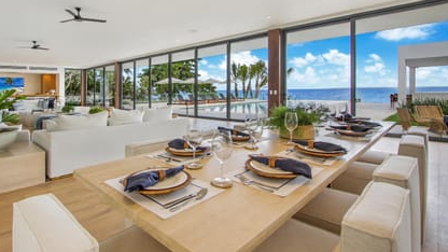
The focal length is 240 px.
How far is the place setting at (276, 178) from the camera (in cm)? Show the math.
Edges: (232, 174), (321, 169)
Physical size parallel to the image plane ≈ 37.9 cm
Size in pixels = √((321 - 232)² + (174 - 169)²) = 89 px
Depth = focal length × physical size / size in pixels = 240 × 37.9 / 89 = 102.2 cm
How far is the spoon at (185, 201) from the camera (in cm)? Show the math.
Edges: (169, 210), (208, 190)
Physical size parallel to the image plane ≈ 15.6 cm
Size in pixels = √((208 - 169)² + (210 - 190)²) = 44 px
Depth = focal length × physical size / size in pixels = 240 × 15.6 / 44 = 85.1 cm
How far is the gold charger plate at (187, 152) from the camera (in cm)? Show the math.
Edges: (165, 150), (209, 149)
Physical size parallel to the image plane ≈ 24.8 cm
Size in pixels = √((209 - 165)² + (150 - 149)²) = 44 px
Depth = focal length × physical size / size in pixels = 240 × 24.8 / 44 = 135.3 cm
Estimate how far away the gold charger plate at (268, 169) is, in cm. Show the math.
Edges: (245, 162), (293, 178)
Physical size parallel to the image plane ≈ 22.3 cm
Size in pixels = √((293 - 245)² + (178 - 162)²) = 51 px
Depth = focal length × physical size / size in pixels = 240 × 22.3 / 51 = 104.9 cm
